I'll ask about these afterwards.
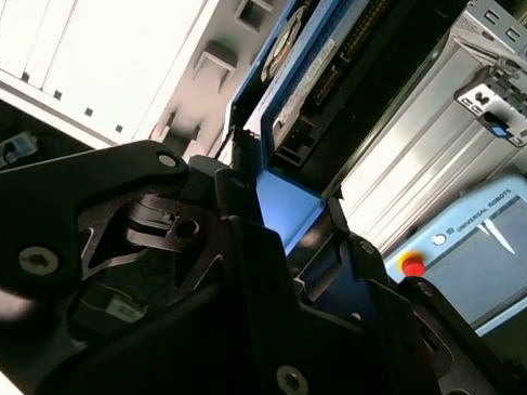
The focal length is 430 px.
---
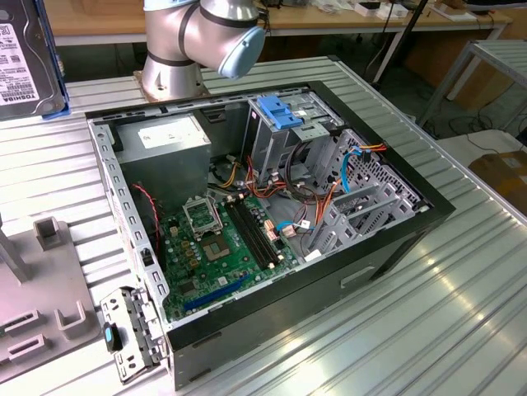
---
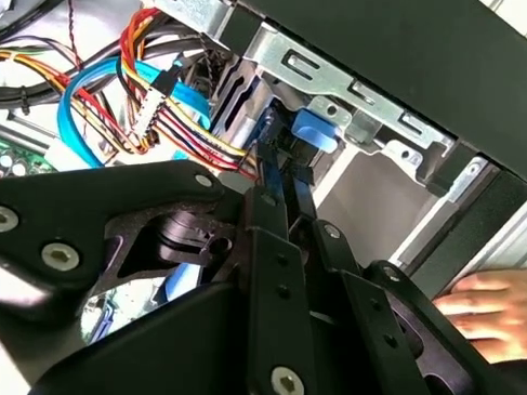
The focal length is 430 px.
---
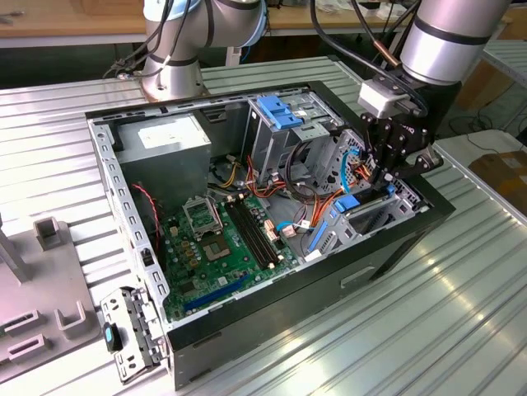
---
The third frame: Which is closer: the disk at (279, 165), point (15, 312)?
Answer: point (15, 312)
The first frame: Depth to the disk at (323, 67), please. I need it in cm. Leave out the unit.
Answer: 13.3
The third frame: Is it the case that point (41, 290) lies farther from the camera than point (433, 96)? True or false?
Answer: False.
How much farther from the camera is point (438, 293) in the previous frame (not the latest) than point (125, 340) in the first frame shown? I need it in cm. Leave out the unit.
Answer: 11.6
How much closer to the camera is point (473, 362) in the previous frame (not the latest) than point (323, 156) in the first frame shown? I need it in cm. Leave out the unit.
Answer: 3.7
